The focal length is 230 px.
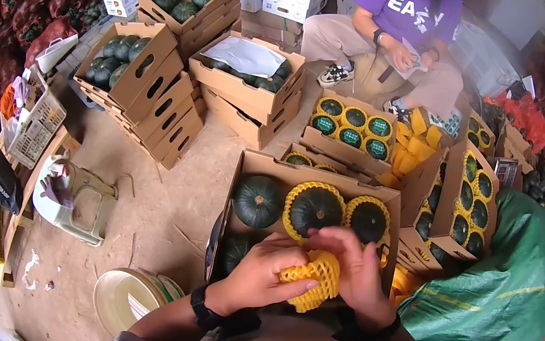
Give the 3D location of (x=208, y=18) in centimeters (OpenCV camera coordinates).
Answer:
(-23.8, -51.9, 64.8)

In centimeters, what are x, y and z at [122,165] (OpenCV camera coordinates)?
(-67.0, -0.7, 86.4)

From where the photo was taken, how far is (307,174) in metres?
0.439

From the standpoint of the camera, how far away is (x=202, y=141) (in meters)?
0.951

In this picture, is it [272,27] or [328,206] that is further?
[272,27]

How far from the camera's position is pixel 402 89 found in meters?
1.052

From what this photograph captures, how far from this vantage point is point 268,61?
72.6 cm

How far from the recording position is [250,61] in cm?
70.5

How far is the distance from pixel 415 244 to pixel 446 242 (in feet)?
0.332

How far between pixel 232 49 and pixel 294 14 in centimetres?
47.9

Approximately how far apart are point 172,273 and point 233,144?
558 millimetres

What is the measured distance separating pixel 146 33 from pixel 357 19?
2.582ft

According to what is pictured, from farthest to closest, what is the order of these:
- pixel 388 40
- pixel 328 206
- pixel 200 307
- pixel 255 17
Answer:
pixel 255 17
pixel 388 40
pixel 328 206
pixel 200 307

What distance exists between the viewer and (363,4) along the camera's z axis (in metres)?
0.653

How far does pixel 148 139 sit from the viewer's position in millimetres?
687

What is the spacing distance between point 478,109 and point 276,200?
165.4cm

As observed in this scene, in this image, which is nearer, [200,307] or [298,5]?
[200,307]

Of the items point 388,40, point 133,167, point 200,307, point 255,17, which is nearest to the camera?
point 200,307

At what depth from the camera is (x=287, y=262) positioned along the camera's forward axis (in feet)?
0.773

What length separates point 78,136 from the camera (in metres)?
0.882

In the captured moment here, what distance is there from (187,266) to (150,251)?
0.162m

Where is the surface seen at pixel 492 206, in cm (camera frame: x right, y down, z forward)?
(74.7, 15.0, 50.1)

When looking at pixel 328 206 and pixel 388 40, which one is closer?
pixel 328 206
